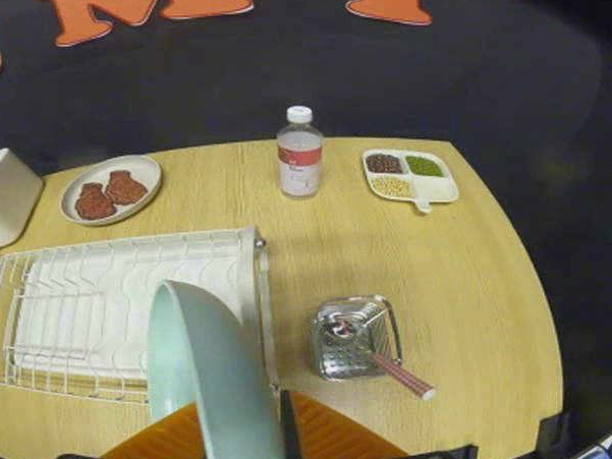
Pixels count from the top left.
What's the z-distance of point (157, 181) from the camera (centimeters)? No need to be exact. Point (157, 181) sits about 42 cm away.
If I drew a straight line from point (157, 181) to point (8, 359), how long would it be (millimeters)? Around 415 mm.
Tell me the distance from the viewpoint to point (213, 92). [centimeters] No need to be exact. Point (213, 92) sits about 50 cm away.
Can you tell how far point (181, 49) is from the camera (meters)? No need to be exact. It's 0.43 m away.
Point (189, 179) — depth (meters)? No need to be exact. It's about 0.46 m away.
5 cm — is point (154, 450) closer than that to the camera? No
